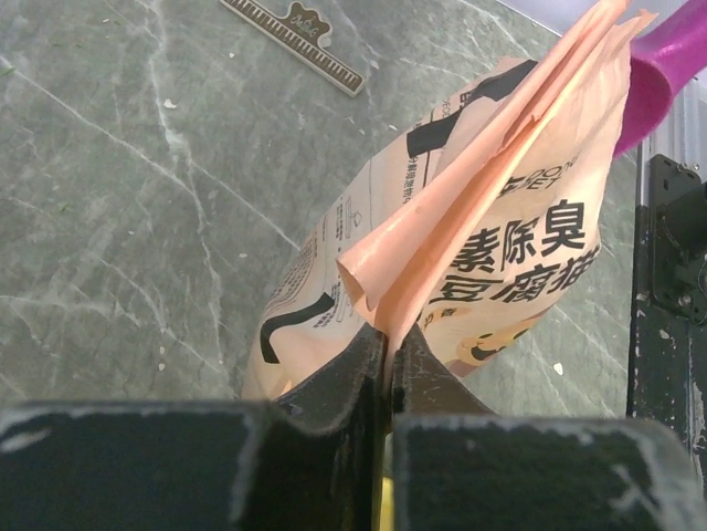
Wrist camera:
left or right: which way does the magenta scoop seen at <704, 30> go to reach the bag seen at <450, 246>?
Answer: left
Is the bag seen at <450, 246> down or up from the magenta scoop seen at <704, 30> as it appears in the image?
Answer: down
Relative to where the magenta scoop seen at <704, 30> is, is the bag seen at <450, 246> farther from the lens or closer to it?
Answer: closer
